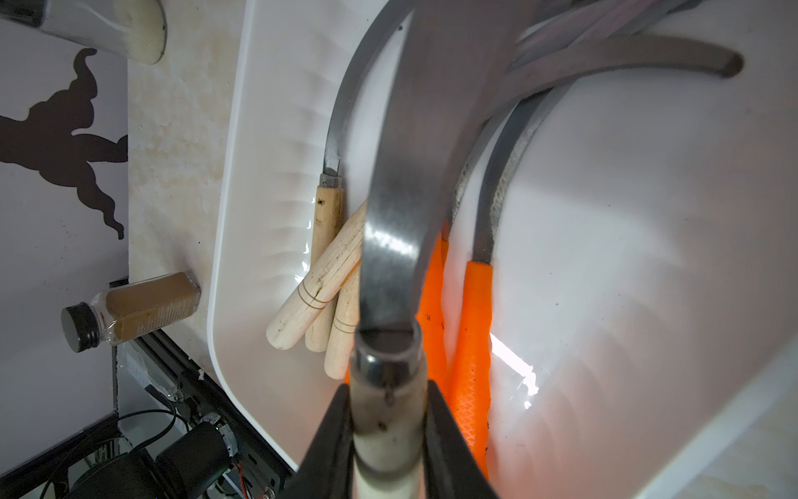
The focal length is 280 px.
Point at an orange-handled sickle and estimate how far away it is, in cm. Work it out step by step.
Position in the image: (469, 381)
Edges: (452, 368), (489, 369)
Size in the image = √((489 - 452)² + (369 - 368)²) = 37 px
Real size ≈ 2.4 cm
Distance = focal length × real size / size in the image = 280 × 2.4 / 37 = 18.2 cm
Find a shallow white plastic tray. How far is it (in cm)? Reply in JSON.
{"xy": [633, 208], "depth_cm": 14.0}
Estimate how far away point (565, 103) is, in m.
0.15
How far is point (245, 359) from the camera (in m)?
0.23
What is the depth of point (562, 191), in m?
0.15
